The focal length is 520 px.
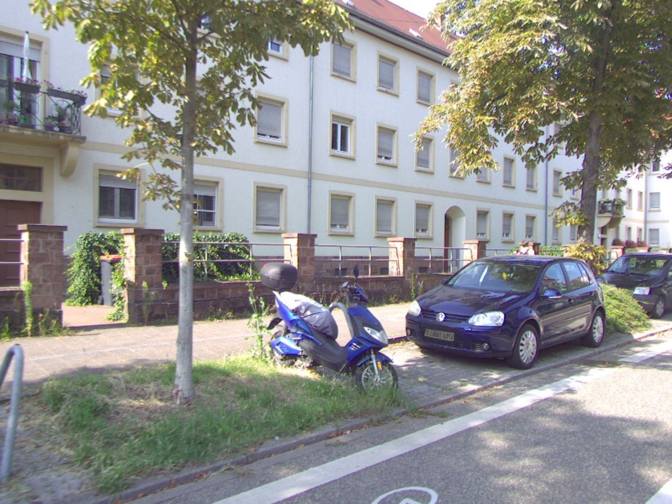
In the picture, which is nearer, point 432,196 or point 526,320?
point 526,320

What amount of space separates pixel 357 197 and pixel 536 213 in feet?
52.3

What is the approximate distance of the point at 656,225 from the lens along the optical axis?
154ft

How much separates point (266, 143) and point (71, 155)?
694cm

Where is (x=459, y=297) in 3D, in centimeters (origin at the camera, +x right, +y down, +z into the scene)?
(174, 62, 759)

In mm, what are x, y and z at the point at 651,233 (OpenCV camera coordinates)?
(26675, -1534, 47163)

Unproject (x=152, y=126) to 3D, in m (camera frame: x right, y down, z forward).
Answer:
(-1.68, -1.11, 4.57)

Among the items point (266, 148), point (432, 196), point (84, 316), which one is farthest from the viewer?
point (432, 196)

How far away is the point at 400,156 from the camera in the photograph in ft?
75.6

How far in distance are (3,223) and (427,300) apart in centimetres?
1070

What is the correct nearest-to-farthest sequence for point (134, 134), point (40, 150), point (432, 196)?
point (134, 134) < point (40, 150) < point (432, 196)

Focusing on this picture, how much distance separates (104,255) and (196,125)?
6.83m

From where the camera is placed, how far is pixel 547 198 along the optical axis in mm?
33255

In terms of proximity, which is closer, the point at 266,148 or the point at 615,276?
the point at 615,276

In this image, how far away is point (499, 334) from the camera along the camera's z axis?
696 cm

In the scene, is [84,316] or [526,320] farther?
[84,316]

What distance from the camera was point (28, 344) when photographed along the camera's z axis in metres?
6.64

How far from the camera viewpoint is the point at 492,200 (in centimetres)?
2866

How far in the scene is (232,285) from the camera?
9731mm

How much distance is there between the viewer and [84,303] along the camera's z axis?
10.8m

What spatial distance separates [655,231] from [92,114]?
51596 millimetres

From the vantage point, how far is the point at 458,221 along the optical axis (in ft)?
88.8

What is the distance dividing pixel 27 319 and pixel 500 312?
6624mm
